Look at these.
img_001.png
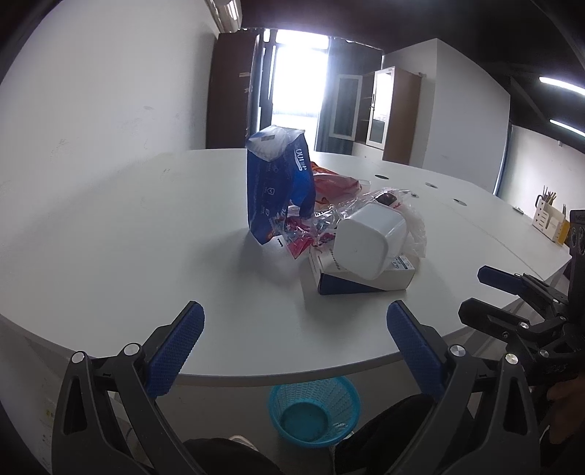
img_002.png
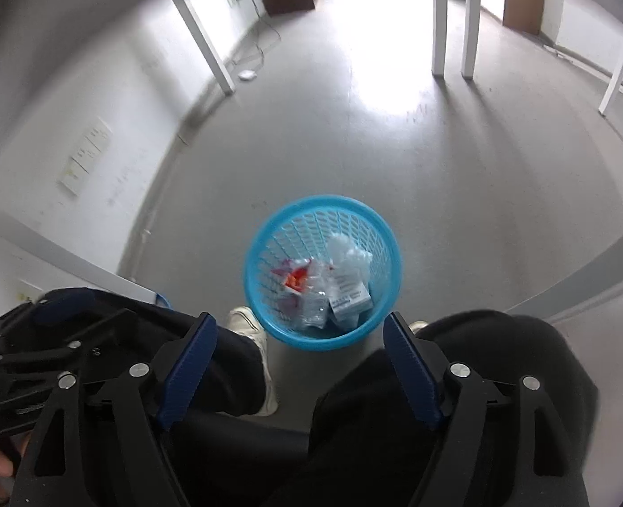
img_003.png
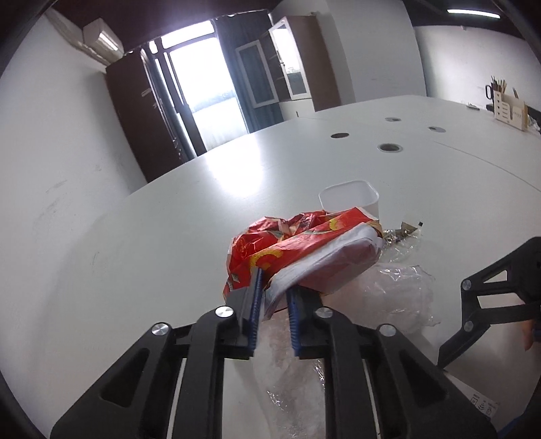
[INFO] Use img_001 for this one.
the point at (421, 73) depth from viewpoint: 6 ft
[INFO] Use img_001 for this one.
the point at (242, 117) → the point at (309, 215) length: 8 ft
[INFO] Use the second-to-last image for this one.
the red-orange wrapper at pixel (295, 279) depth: 2 ft
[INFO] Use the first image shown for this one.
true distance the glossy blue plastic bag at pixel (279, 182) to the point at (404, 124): 9 ft
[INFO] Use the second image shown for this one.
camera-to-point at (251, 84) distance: 4 ft
